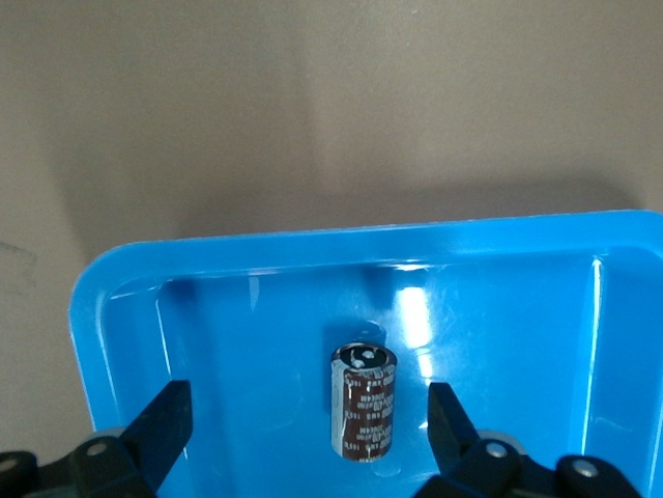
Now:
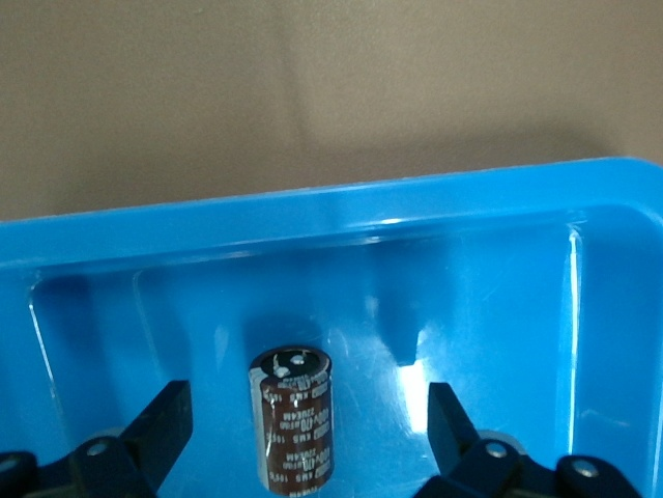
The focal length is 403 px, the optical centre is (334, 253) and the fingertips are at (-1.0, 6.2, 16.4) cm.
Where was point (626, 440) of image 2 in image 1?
[631, 441]
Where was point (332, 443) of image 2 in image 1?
[392, 422]
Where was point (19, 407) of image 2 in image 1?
[148, 382]
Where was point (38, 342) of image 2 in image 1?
[160, 333]
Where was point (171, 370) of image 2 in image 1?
[270, 358]
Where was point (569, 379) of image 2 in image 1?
[586, 385]
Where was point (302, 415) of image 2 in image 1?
[375, 398]
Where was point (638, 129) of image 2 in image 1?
[657, 180]
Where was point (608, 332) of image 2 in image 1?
[622, 347]
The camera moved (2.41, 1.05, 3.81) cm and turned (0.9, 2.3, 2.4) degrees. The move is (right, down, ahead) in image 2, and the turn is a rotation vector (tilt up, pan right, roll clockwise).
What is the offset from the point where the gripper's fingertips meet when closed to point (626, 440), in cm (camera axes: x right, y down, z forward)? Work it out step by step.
Same point in image 1: (631, 441)
Lens distortion: small, but there's too little parallax to triangulate reliably
Depth by eye ≈ 15.6 cm
Right of the camera = (x − centre x) × depth ÷ focal length = (626 − 334) × 15.6 ÷ 403 = 11.3 cm
Down from the camera = (y − centre y) × depth ÷ focal length = (440 − 253) × 15.6 ÷ 403 = 7.2 cm
Offset = (right, down, depth) − fingertips = (11.3, 7.2, 15.6) − (-1.0, 6.2, 16.4) = (12.3, 1.0, -0.8) cm
If I closed now, would that point be between the fingertips? no
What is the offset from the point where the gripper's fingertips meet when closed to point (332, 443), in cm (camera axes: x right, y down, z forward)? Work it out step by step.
Same point in image 1: (392, 422)
Lens distortion: small
With the camera's turn undone = (392, 422) rotated by (-0.9, -2.3, -2.4) degrees = (383, 426)
Shift in x = 383 − 332 = 51 px
Pixels from centre = 383 − 334 = 49 px
Depth = (focal length × move right − pixels from centre × move ahead) ÷ shift = (403 × 2.41 − 49 × 3.81) ÷ 51 = (971.23 − 186.69) ÷ 51 = 784.54 ÷ 51 = 15.4 cm
Right of the camera = (x − centre x) × depth ÷ focal length = (332 − 334) × 15.4 ÷ 403 = -0.1 cm
Down from the camera = (y − centre y) × depth ÷ focal length = (443 − 253) × 15.4 ÷ 403 = 7.3 cm
Offset = (right, down, depth) − fingertips = (-0.1, 7.3, 15.4) − (-1.0, 6.2, 16.4) = (0.9, 1.1, -1.0) cm
If I closed now, would that point be between the fingertips? maybe
